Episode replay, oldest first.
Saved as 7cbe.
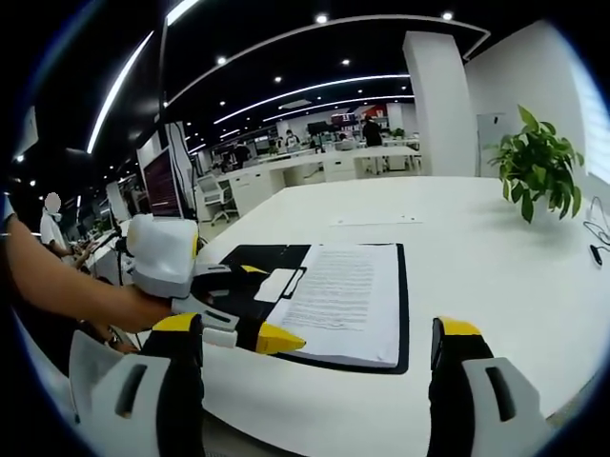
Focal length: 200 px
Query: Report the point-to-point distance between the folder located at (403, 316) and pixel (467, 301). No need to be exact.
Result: 12cm.
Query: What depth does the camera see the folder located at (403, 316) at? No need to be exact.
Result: 27cm.
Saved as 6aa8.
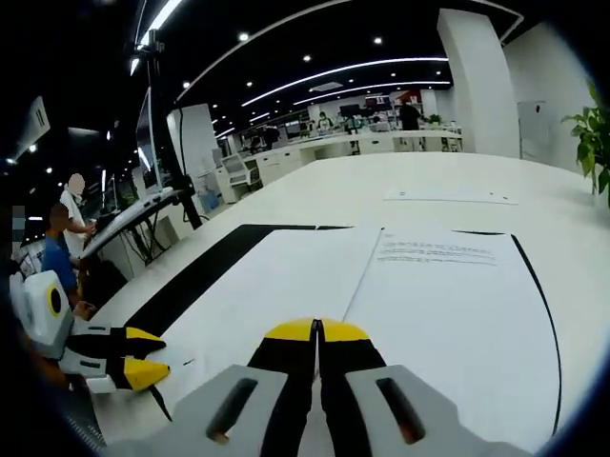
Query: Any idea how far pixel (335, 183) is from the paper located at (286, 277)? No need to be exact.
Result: 36cm.
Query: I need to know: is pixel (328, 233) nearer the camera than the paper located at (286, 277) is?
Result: No.
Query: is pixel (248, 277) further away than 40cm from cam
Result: No.
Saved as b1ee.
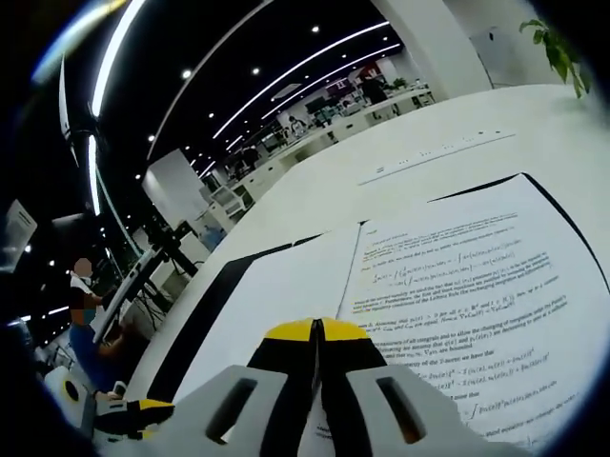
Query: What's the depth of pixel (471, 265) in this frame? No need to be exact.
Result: 10cm.
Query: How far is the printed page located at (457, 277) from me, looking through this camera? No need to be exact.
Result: 10cm.
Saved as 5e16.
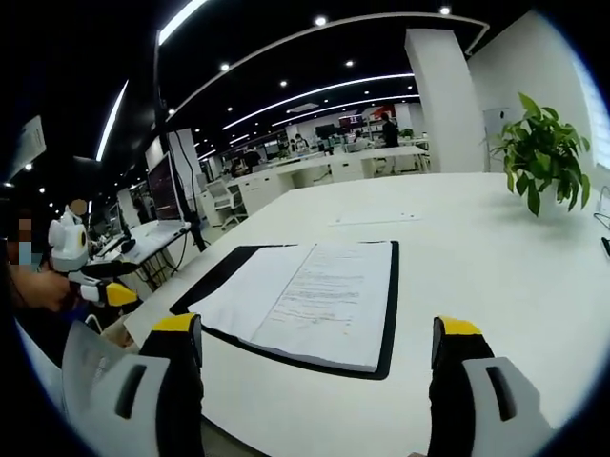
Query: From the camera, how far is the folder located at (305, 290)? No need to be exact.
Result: 35cm.
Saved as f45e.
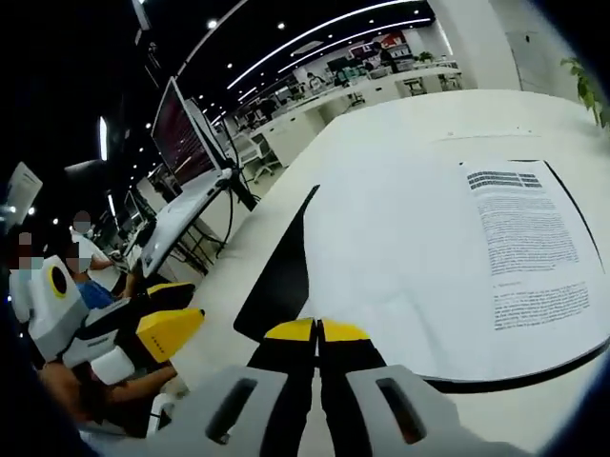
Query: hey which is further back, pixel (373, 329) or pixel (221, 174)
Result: Pixel (221, 174).
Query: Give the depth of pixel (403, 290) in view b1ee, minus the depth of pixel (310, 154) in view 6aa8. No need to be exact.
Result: -251cm.
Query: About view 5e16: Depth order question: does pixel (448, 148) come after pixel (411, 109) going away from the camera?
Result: No.
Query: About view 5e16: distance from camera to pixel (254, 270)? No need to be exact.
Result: 47cm.
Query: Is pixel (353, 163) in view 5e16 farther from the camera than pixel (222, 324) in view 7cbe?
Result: Yes.
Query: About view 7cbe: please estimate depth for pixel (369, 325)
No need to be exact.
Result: 26cm.
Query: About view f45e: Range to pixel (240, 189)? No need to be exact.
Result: 55cm.
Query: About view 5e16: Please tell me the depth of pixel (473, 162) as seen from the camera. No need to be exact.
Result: 197cm.
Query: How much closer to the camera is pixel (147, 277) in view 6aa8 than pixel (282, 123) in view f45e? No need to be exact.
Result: 200cm.
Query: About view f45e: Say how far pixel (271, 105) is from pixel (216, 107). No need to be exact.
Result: 170cm.
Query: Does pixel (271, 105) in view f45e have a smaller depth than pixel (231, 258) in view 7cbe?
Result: No.
